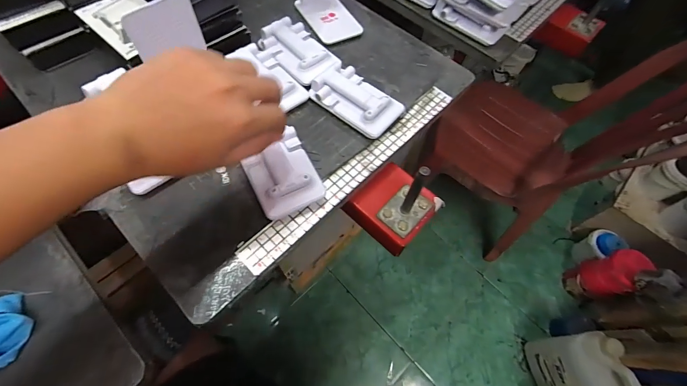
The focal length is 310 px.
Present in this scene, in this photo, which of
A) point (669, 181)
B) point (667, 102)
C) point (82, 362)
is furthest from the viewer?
point (669, 181)

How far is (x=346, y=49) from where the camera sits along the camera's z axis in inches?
17.45

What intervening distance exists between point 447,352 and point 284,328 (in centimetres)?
54.8

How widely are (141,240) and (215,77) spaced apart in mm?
185

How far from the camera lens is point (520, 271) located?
3.763 ft

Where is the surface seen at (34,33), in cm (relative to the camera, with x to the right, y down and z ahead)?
(-36.5, -18.8, 37.1)

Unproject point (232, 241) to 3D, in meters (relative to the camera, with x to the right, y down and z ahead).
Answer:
(-0.108, 0.047, 0.304)

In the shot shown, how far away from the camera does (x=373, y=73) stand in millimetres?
424

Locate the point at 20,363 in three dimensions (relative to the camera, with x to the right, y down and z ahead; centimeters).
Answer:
(-25.8, 13.7, 25.4)

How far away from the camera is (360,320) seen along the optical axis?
1061mm

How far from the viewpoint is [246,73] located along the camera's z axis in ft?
0.763

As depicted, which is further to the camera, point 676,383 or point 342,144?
point 676,383

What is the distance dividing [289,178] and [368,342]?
2.941 ft

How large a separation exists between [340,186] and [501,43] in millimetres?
352

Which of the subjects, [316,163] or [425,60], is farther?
[425,60]

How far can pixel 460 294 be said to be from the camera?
1.099 metres

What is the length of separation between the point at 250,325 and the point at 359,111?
90.2 centimetres

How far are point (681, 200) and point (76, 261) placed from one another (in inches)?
59.77

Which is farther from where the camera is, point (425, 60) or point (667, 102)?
point (667, 102)

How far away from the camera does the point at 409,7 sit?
51.8cm

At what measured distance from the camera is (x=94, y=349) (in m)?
0.259

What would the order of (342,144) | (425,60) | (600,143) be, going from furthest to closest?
1. (600,143)
2. (425,60)
3. (342,144)

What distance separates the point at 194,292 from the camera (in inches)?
11.18
